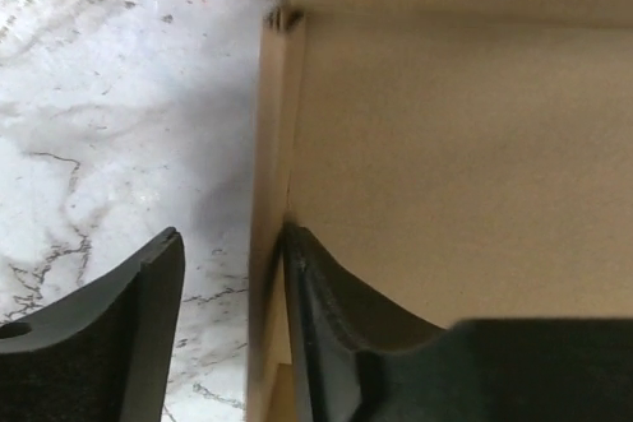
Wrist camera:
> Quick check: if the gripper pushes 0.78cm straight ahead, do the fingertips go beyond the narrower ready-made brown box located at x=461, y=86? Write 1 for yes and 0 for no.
0
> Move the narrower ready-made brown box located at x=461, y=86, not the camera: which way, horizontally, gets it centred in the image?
Left
